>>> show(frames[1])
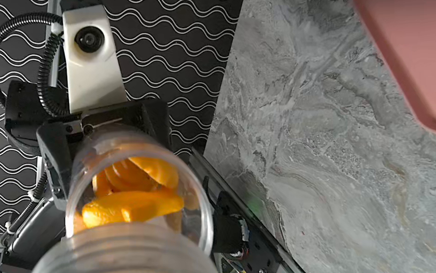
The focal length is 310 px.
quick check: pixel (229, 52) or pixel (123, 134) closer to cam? pixel (123, 134)
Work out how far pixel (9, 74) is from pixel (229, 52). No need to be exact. 0.52 metres
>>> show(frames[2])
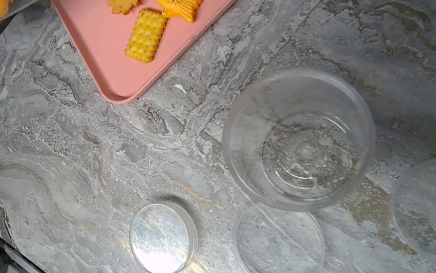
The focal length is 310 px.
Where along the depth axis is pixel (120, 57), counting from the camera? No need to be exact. 0.33 metres
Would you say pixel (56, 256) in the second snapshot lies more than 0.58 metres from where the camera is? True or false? false
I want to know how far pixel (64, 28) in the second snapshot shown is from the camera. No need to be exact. 0.36 metres
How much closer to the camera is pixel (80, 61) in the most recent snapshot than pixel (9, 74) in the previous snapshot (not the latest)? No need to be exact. 0.23 metres
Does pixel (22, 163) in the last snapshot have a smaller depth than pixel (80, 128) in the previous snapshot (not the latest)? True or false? false
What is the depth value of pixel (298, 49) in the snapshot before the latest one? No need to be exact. 0.53 metres
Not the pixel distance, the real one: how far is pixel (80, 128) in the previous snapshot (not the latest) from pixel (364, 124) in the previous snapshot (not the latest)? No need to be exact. 0.33 metres
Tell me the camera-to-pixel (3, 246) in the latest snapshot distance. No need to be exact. 0.36 metres
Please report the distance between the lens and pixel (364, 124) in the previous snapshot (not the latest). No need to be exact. 0.42 metres
